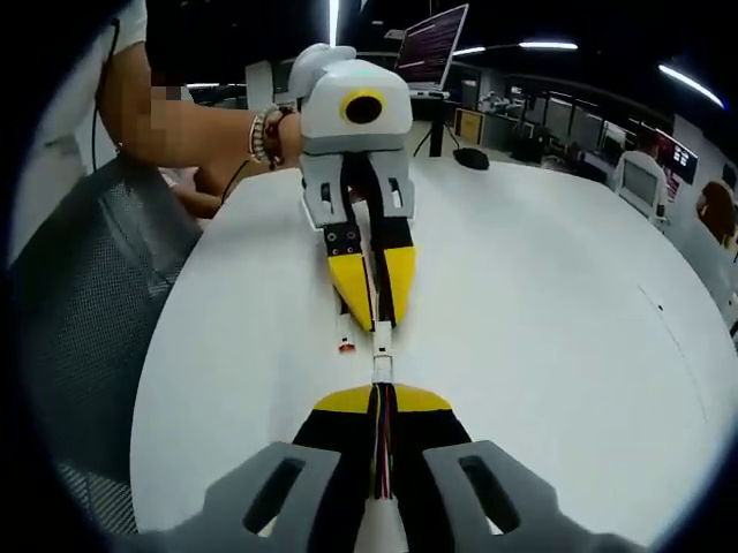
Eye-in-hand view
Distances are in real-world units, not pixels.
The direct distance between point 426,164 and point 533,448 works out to 48.7 cm.
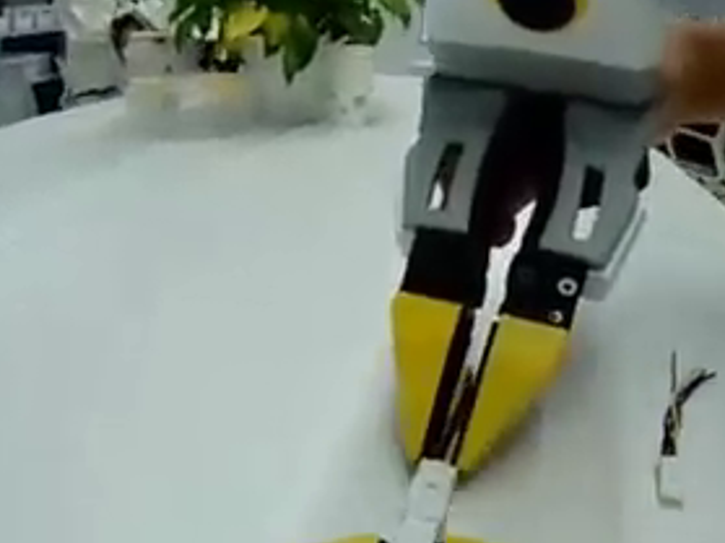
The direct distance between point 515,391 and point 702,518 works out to 7.6 cm.
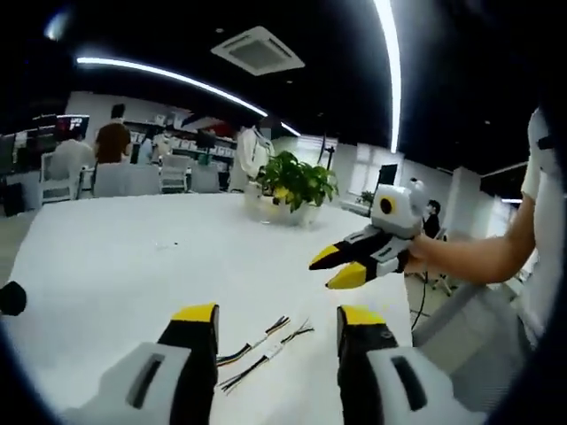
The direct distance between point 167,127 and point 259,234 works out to 571.2 cm.
